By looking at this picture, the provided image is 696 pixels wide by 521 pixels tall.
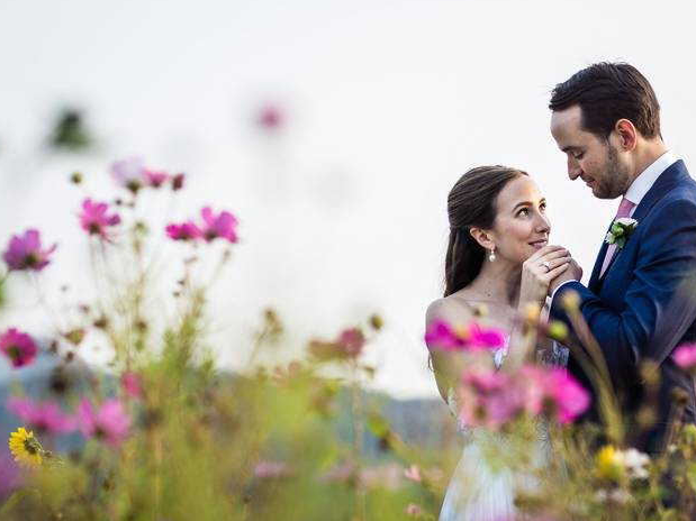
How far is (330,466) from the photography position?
213 centimetres

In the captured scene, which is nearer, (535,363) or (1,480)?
(1,480)

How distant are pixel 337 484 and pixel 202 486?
484 millimetres

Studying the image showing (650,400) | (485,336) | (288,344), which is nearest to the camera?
(485,336)

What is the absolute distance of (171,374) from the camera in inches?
91.6

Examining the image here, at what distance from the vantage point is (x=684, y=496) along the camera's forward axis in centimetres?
203

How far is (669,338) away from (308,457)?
1313 millimetres

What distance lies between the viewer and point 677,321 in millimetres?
2856

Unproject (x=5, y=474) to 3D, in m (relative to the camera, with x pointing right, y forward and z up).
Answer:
(-0.83, 2.43, -0.52)

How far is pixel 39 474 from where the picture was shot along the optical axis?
246 cm

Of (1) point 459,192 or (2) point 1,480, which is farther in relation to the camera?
(1) point 459,192

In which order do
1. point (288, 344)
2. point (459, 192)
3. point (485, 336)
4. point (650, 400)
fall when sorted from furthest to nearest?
point (459, 192)
point (650, 400)
point (288, 344)
point (485, 336)

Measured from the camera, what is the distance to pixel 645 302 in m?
2.82

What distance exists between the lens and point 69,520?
7.89 feet

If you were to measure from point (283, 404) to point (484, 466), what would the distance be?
1191 millimetres

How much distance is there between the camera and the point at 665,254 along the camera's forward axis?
2.94 meters

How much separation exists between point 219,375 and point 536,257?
3.70ft

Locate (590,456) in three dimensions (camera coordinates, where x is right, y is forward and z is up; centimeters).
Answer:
(59, 237, -47)

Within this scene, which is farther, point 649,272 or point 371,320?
point 649,272

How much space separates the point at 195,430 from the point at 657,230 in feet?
5.29

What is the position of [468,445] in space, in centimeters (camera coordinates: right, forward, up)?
(42, 347, -65)

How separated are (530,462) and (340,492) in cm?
80

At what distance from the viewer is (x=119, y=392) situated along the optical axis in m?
2.34
